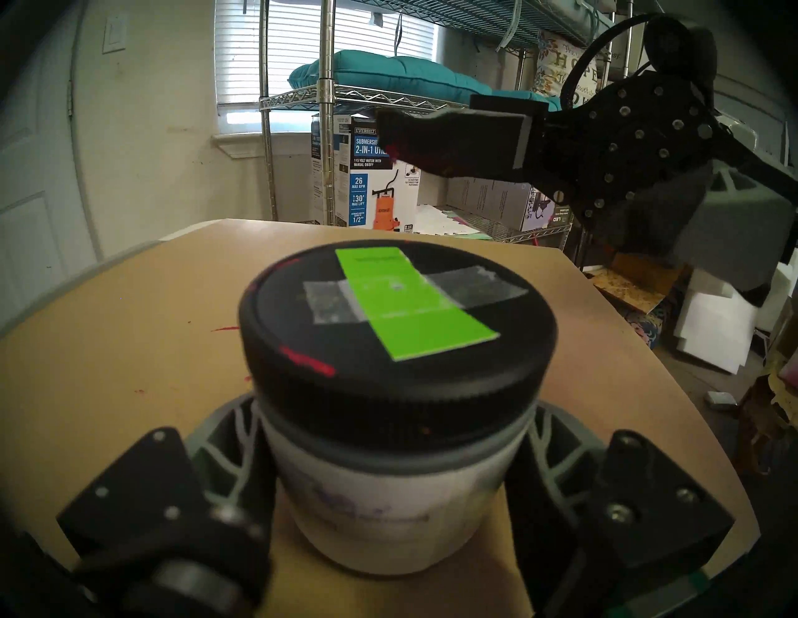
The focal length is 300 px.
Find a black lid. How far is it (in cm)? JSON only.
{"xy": [331, 378], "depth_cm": 4.8}
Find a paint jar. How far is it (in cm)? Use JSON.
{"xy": [397, 359], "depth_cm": 5.3}
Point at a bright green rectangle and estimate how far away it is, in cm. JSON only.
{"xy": [414, 320], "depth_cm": 6.3}
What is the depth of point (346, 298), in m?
0.068
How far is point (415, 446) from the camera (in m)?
0.051
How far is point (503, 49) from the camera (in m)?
1.239
